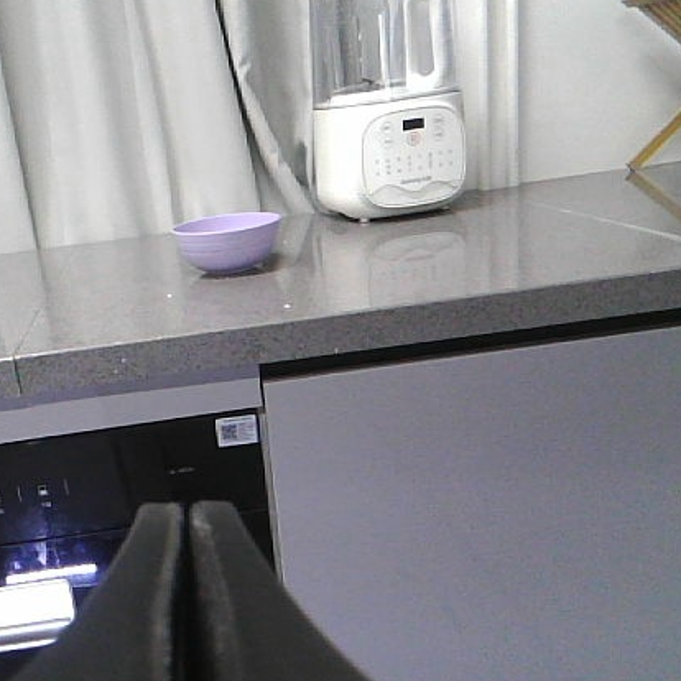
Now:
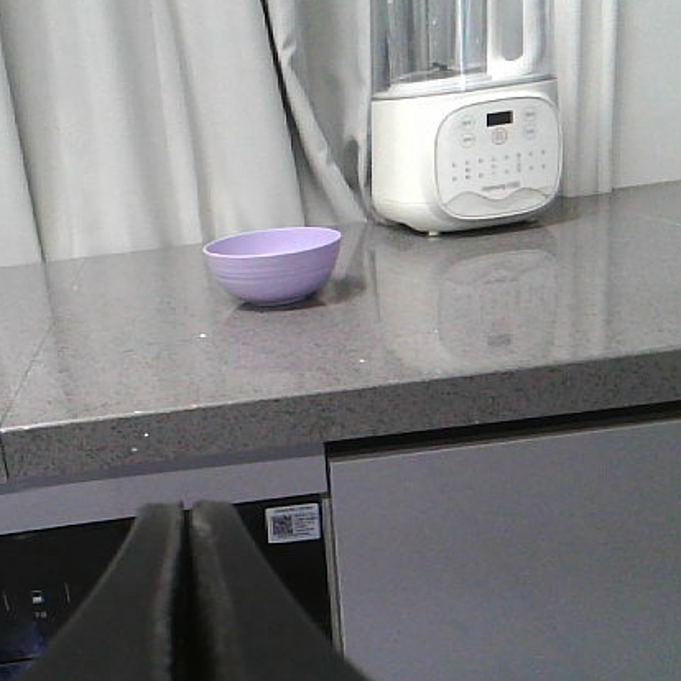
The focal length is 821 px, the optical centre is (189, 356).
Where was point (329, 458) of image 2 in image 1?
[263, 379]
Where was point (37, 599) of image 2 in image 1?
[43, 492]
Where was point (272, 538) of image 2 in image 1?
[221, 443]
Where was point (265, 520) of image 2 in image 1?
[215, 428]
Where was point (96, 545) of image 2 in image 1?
[88, 449]
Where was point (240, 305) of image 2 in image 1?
[202, 275]
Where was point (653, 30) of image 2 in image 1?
[550, 49]
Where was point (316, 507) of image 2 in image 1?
[254, 417]
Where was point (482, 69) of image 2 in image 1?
[402, 84]
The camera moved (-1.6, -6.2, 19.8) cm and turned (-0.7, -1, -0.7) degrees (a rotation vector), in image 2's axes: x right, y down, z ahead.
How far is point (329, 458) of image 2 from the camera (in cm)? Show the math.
Match in image 1: (263, 379)
Lens distortion: small
With the camera's turn undone = (263, 379) rotated by (0.7, 1, 0.7) degrees = (277, 370)
Parallax in y = 370 - 458 = -88 px
Pixels from centre = 370 - 356 = 14 px
Depth = (focal length · move down - pixels from centre · move ahead) / parallax = (821 · (-6.2) - 14 · 19.8) / (-88) = (-5090.2 - 277.2) / (-88) = -5367.4 / (-88) = 61.0 cm
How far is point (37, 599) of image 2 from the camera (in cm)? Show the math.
Match in image 1: (43, 492)
Lens distortion: small
With the camera's turn undone = (43, 492) rotated by (0.7, 1, 0.7) degrees = (56, 480)
Parallax in y = 480 - 599 = -119 px
Pixels from centre = 480 - 356 = 124 px
Depth = (focal length · move down - pixels from centre · move ahead) / parallax = (821 · (-6.2) - 124 · 19.8) / (-119) = (-5090.2 - 2455.2) / (-119) = -7545.4 / (-119) = 63.4 cm
